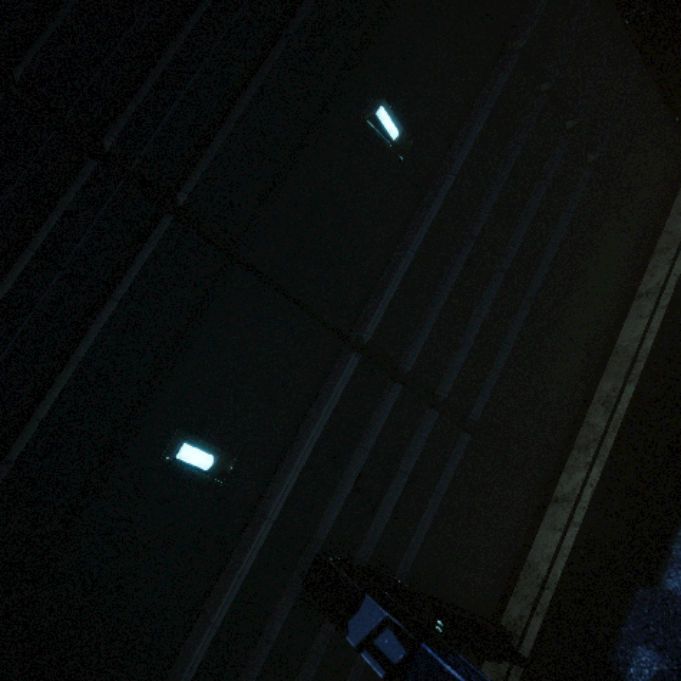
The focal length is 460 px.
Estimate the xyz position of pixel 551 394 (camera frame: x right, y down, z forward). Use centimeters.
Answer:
(432, 115, 973)

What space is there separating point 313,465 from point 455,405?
9.33 ft

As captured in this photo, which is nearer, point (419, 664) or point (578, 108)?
point (419, 664)

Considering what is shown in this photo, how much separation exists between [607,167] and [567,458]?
6051 millimetres

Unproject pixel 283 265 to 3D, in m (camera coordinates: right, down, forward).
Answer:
(-0.80, -1.01, 6.28)

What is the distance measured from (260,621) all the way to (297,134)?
6605 mm

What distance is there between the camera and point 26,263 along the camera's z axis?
449 centimetres

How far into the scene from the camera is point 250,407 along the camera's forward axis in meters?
6.12

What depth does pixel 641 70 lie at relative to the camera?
10328 mm

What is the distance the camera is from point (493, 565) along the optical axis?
9.09 m

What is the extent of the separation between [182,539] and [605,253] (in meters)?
10.1

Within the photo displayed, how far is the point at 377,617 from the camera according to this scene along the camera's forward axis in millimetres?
5274

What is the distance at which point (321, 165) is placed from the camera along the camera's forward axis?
6.53m

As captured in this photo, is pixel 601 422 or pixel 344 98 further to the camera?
pixel 601 422

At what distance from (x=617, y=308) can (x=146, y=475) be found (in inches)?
411

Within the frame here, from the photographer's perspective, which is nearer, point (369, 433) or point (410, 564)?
point (369, 433)

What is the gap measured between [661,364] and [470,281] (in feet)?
15.8

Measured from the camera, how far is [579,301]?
33.0 feet

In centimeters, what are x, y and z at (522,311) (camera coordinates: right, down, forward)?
(337, -51, 883)

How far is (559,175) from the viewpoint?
9066 millimetres

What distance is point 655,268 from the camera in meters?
10.9

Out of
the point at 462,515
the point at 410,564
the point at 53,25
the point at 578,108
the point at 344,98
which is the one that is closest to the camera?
the point at 53,25

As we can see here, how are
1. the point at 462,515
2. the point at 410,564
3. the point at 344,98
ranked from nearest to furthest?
the point at 344,98 < the point at 410,564 < the point at 462,515
